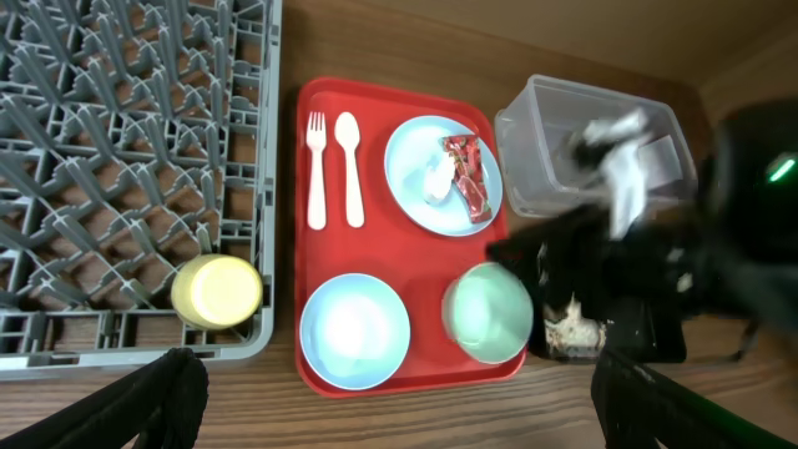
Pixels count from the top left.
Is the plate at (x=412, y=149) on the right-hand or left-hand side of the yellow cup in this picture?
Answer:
right
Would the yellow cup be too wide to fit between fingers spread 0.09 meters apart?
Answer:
Nope
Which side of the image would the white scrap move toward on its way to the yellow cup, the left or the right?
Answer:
left
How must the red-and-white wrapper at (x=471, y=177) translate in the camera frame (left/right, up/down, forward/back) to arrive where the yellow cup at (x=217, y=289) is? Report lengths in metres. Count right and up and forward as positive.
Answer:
-0.253, -0.122, -0.255
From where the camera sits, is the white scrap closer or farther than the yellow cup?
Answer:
farther
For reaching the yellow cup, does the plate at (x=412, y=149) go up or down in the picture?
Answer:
down
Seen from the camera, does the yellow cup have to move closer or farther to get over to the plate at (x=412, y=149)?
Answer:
farther
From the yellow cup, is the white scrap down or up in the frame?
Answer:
up
